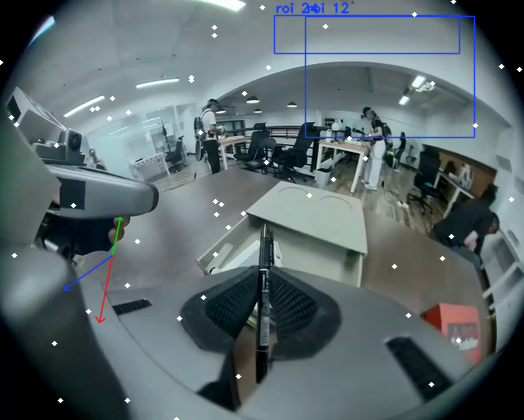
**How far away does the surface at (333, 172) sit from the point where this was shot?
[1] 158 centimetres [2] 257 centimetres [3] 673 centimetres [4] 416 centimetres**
[2] 257 centimetres

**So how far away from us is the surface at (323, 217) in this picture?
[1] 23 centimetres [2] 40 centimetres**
[1] 23 centimetres

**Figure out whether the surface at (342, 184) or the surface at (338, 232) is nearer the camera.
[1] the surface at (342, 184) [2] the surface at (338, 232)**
[2] the surface at (338, 232)

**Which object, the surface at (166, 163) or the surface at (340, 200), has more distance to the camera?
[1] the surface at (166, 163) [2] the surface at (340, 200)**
[1] the surface at (166, 163)

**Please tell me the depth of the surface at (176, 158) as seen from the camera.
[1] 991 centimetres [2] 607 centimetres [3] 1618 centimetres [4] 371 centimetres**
[4] 371 centimetres

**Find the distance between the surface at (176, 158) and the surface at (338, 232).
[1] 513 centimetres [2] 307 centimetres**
[1] 513 centimetres

